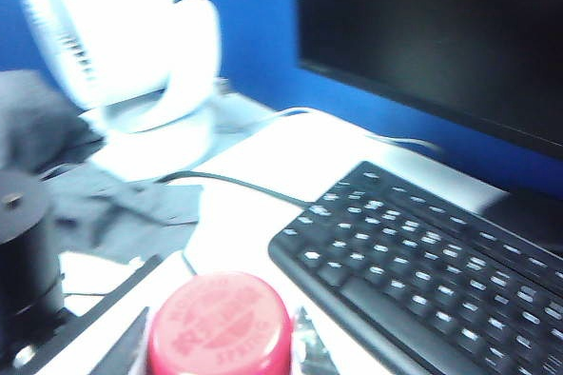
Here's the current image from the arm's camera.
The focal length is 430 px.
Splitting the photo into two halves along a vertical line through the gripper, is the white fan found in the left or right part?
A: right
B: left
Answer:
B
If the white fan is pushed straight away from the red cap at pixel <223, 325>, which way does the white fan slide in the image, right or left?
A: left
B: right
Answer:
A
